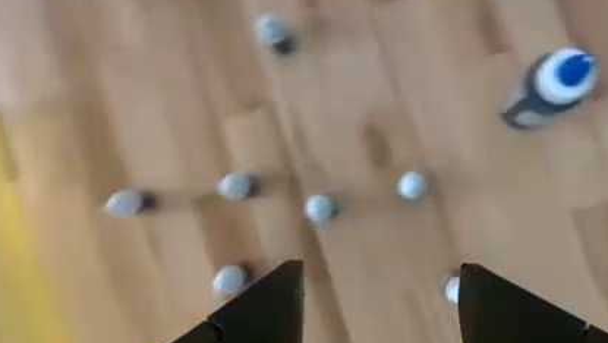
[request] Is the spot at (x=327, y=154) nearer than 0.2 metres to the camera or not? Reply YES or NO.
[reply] NO
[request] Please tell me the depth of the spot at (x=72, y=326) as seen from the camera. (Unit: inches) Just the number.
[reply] 15.4
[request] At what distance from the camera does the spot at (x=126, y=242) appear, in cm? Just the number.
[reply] 38.8
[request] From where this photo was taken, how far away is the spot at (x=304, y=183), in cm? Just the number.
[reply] 36.3
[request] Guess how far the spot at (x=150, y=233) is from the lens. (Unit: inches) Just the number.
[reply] 15.1
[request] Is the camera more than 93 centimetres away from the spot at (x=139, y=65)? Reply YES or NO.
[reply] NO
